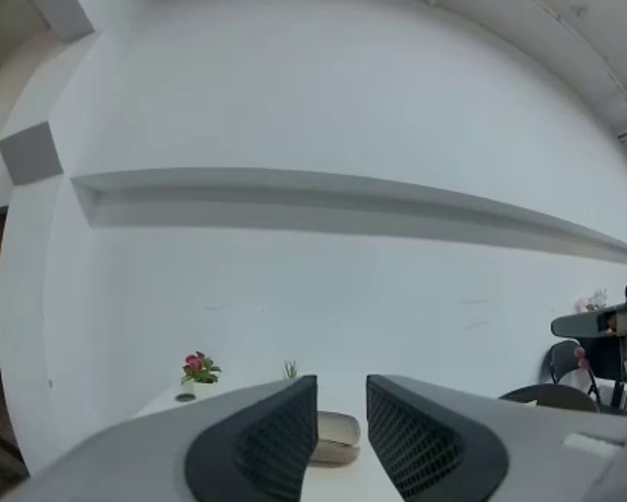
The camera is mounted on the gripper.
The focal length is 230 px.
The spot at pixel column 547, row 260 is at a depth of 954 mm.
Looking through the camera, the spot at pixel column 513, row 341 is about 854 mm away.
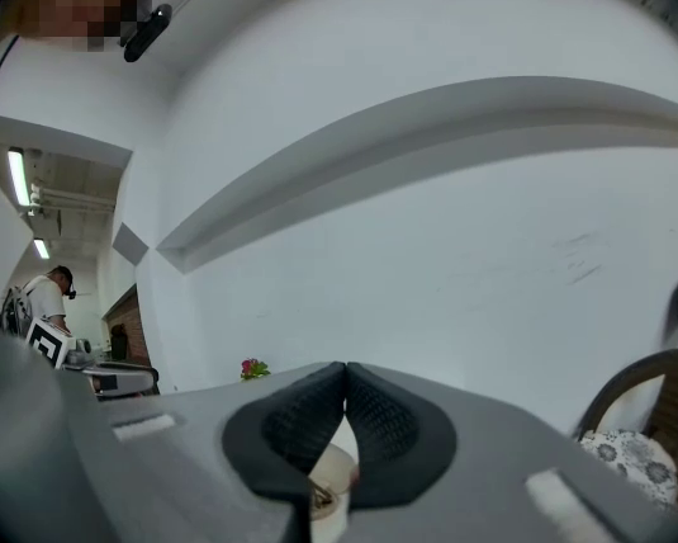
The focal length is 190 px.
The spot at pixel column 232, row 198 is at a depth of 640 mm.
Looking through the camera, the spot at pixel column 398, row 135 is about 486 mm away.
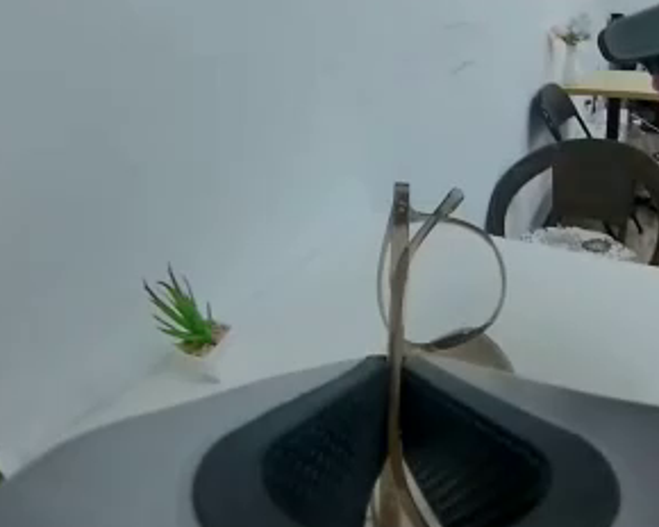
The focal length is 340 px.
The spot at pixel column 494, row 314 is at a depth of 336 mm.
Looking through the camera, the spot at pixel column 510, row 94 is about 978 mm away.
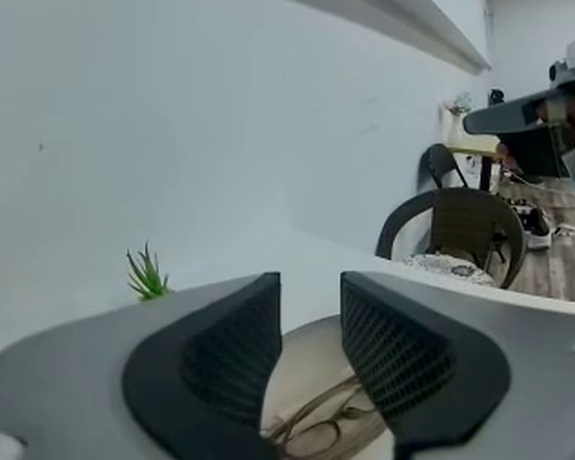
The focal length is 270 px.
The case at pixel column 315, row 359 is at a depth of 347 mm.
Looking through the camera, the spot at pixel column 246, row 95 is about 518 mm away.
